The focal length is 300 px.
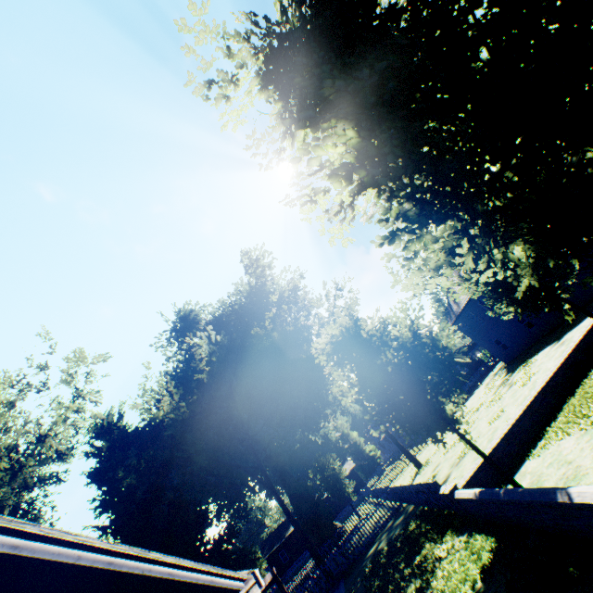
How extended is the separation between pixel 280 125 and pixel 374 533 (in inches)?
931

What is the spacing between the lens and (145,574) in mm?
3584

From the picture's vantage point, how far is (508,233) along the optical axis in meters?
2.94

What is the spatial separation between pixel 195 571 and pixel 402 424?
747 centimetres

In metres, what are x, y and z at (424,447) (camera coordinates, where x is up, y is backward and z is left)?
(-18.31, -36.06, -15.61)

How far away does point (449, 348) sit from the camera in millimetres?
9438

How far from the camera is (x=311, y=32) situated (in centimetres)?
402

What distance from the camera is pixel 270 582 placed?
968cm

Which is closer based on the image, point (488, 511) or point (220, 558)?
point (488, 511)

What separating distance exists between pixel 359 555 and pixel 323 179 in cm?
2307

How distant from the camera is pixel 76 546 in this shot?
2.97 meters

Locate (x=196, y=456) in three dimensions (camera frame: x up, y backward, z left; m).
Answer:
(-11.80, -21.89, 7.35)

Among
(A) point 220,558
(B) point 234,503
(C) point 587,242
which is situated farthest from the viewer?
(B) point 234,503

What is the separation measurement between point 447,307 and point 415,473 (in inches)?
831

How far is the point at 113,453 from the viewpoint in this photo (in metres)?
29.2

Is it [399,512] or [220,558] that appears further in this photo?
[220,558]

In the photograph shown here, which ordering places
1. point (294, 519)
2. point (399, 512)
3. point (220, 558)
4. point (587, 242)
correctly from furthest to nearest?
point (220, 558) → point (294, 519) → point (399, 512) → point (587, 242)

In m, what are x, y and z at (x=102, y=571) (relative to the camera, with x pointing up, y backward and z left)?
(-2.91, -3.14, 2.06)

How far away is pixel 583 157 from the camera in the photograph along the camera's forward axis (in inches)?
122

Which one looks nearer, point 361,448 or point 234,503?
point 234,503

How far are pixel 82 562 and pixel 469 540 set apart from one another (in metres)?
10.3

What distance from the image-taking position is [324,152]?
2975 millimetres

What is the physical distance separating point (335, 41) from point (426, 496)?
54.8 feet
